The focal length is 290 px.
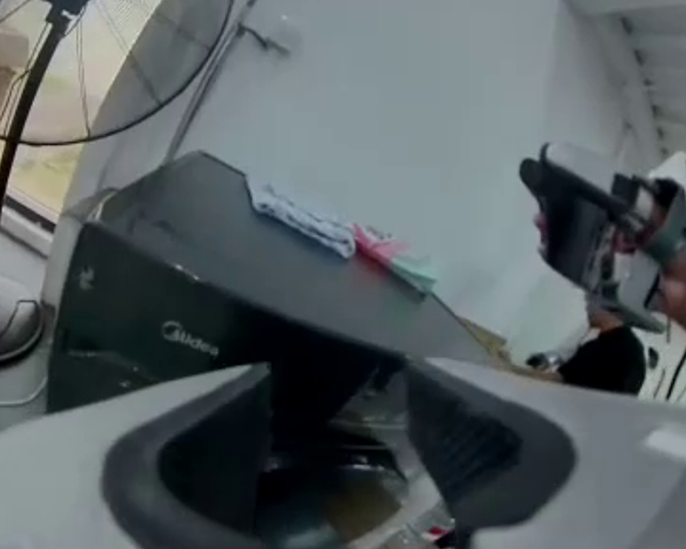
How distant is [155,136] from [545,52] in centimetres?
159.5

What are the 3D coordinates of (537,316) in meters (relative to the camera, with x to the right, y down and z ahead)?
(1.235, 0.303, 1.683)

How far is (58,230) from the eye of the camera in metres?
0.665

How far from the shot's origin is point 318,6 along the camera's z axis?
2.074ft

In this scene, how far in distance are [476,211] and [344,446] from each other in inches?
45.52

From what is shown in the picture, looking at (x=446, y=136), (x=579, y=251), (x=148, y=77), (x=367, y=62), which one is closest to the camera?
(x=579, y=251)

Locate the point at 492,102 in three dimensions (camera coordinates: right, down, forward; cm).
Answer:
(61.2, -66.6, 95.8)

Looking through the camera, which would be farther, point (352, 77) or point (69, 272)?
point (352, 77)

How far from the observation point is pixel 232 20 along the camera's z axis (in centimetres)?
56.8

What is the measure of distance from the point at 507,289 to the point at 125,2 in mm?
2001

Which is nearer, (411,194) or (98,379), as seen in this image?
(98,379)

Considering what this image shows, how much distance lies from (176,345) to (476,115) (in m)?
1.206

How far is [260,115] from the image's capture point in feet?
2.487

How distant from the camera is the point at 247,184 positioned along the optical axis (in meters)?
0.491

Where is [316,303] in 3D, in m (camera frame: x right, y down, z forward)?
(-0.025, 0.027, 0.272)

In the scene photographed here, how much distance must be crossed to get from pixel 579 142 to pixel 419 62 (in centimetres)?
111.3

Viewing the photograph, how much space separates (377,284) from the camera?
43.8 cm

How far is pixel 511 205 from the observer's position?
1251mm

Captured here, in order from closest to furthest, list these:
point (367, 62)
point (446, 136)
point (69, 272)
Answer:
point (69, 272), point (367, 62), point (446, 136)

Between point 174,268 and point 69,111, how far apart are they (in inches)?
29.66

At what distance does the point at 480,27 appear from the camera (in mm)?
787

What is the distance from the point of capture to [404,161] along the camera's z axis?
97.7 cm

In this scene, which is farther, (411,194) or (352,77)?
(411,194)
